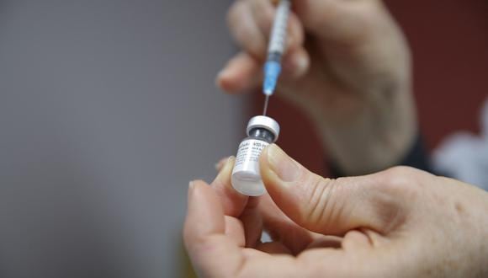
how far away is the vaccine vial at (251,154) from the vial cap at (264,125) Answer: approx. 0.7 inches
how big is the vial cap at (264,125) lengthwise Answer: approx. 0.5 inches
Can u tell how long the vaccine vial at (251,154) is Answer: approx. 1.3 inches
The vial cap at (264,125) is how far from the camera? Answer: approx. 9.9 inches
